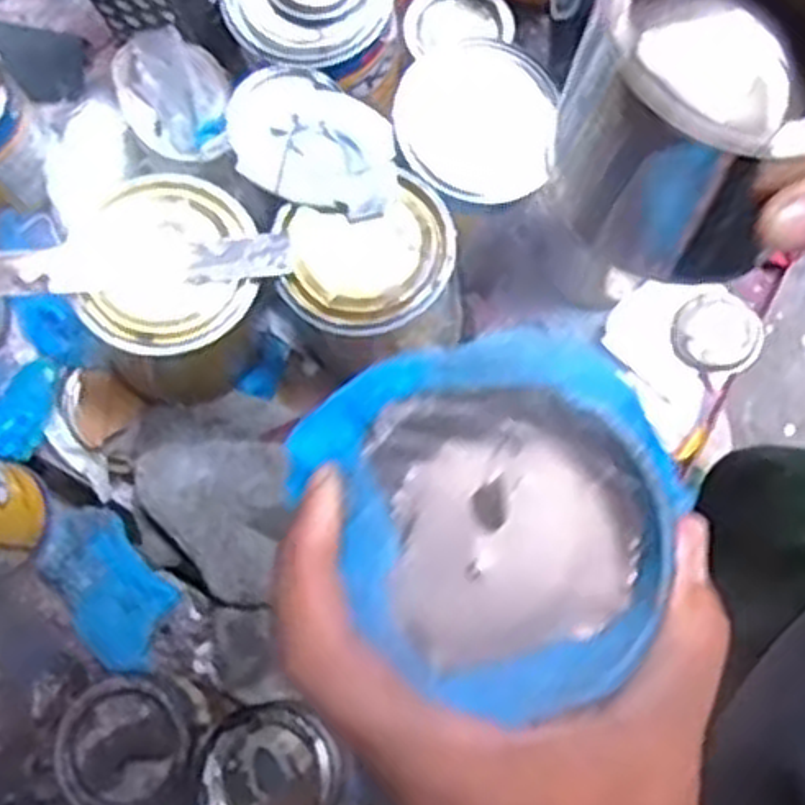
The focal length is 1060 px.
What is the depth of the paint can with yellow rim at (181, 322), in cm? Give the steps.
Edge pixels: (166, 173), (166, 404)
Physical size ≈ 14.1 cm
Size in the image = 404 - 173 = 231 px
Depth = focal length · physical size / size in the image = 1060 · 14.1 / 231 = 64.7 cm
